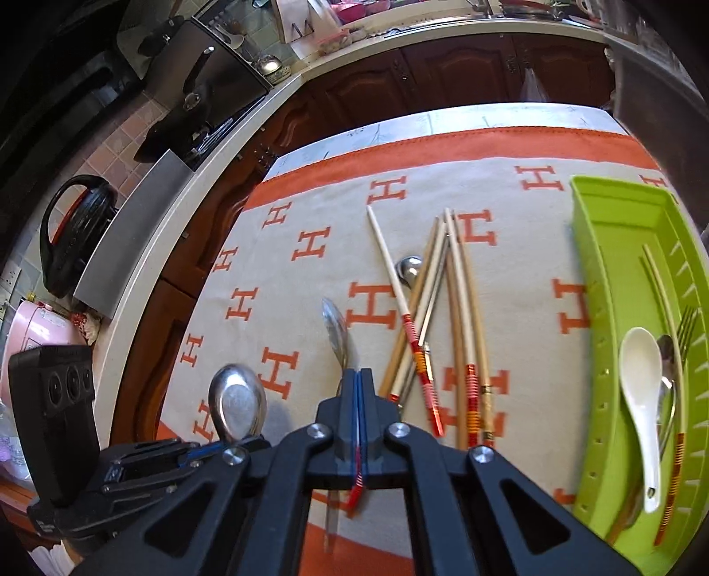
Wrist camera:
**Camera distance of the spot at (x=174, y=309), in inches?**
16.3 inches.

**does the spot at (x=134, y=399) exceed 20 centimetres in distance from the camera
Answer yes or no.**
Yes.

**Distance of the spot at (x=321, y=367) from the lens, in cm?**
22.4 centimetres.

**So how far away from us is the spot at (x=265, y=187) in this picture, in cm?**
44.9 centimetres.

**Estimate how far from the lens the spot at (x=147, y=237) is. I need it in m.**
0.393 metres.

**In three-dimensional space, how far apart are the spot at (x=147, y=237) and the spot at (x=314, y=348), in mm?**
425 millimetres.

